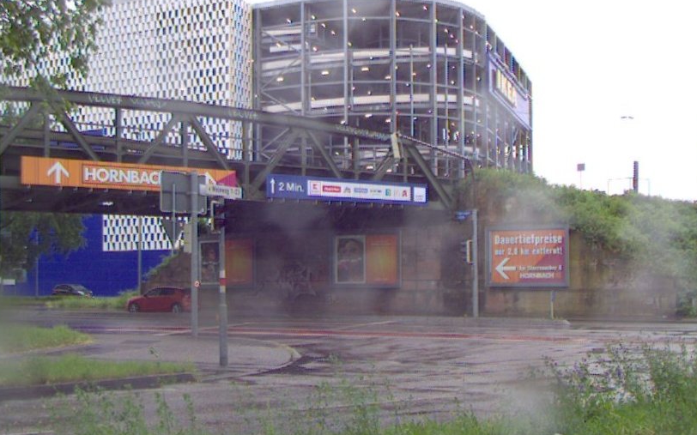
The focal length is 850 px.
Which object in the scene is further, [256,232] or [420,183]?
[256,232]

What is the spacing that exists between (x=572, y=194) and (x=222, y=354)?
29957 mm

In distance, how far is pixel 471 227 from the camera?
4237 cm

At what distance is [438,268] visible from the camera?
42.9 m

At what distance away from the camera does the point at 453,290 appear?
42424 mm

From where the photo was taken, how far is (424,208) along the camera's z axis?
146 feet

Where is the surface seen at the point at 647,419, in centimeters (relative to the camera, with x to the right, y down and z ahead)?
(227, 149, 655)

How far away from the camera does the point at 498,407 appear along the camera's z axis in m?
6.41

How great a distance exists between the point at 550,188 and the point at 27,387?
34487 mm

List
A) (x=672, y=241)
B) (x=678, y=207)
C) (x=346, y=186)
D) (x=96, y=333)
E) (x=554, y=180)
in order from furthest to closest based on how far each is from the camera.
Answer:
(x=678, y=207) > (x=554, y=180) > (x=672, y=241) > (x=346, y=186) > (x=96, y=333)

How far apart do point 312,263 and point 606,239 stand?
48.8 feet

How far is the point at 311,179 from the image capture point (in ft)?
126

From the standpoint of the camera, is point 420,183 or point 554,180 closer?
point 420,183

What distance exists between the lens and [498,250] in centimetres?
4159

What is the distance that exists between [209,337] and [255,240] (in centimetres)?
2649

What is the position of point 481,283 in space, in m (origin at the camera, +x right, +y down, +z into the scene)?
(6.46, 3.15, 41.99)

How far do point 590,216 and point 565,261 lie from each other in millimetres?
2324

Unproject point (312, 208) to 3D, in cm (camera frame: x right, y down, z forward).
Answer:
(-200, -48, 4667)

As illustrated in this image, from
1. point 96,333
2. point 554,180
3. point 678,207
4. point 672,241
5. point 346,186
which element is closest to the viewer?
point 96,333

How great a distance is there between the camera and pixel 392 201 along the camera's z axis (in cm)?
4149

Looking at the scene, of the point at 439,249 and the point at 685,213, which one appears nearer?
the point at 439,249

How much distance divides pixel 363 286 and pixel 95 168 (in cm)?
1642

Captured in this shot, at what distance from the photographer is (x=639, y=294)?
129 ft
